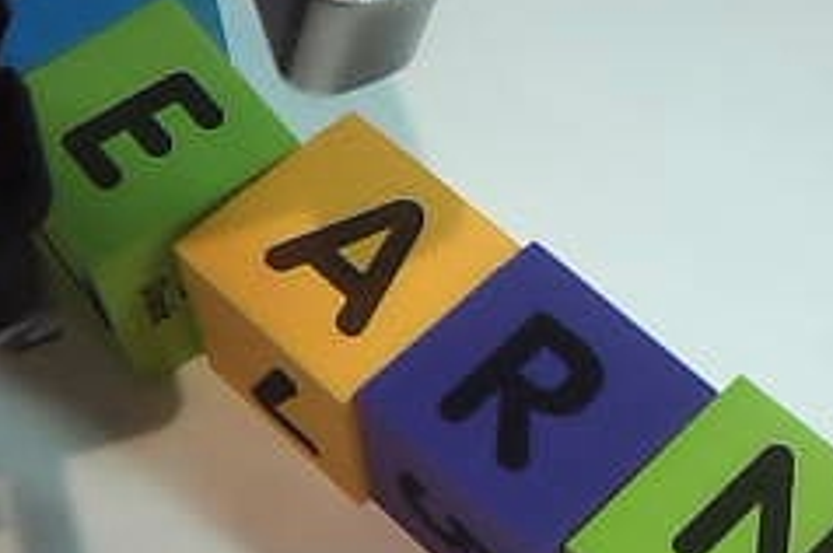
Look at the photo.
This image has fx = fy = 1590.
required jaw opening for the blue block at pixel column 533, row 400 - 6 cm
3D distance between the yellow block at pixel column 344, row 250 and the blue block at pixel column 533, row 400 - 5 cm
